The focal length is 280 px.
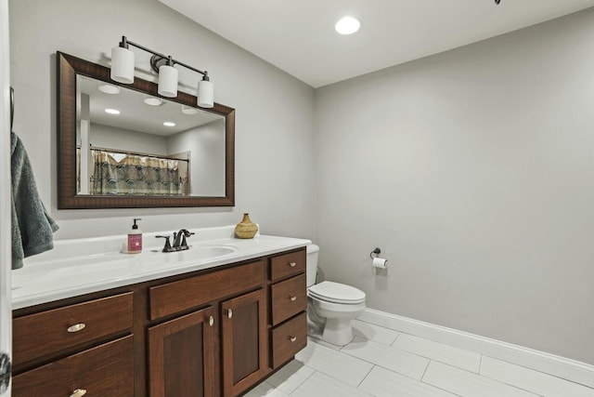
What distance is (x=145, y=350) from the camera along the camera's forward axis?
3.73 feet

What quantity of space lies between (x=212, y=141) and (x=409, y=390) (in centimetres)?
210

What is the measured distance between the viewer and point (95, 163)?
1.51m

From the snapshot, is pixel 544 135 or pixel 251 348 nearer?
pixel 251 348

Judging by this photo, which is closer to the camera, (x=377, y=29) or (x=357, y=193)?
(x=377, y=29)

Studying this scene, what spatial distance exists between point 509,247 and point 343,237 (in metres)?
1.37

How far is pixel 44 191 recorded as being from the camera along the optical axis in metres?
1.34

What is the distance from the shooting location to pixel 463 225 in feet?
7.48

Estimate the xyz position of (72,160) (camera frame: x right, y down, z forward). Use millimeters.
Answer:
(-1127, -191, 1416)

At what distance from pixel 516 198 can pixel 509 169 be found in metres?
0.22

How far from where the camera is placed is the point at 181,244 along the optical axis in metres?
1.73

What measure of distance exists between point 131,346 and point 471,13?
2674mm

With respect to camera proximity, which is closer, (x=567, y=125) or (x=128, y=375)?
(x=128, y=375)

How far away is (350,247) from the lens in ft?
9.39

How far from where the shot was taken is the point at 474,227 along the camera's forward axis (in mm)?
2234

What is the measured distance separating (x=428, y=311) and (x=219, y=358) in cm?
185

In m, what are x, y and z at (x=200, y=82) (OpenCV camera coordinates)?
(-0.65, -0.78, 1.89)

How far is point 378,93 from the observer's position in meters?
2.70

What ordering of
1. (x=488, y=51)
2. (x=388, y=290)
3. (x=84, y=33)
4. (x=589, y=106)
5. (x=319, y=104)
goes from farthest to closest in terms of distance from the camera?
(x=319, y=104), (x=388, y=290), (x=488, y=51), (x=589, y=106), (x=84, y=33)

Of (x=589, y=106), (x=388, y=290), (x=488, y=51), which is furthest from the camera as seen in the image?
(x=388, y=290)

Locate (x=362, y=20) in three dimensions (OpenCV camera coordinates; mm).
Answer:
(458, -1241, 1971)

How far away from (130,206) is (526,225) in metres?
2.67

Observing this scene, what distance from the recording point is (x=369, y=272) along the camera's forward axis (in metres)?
2.74
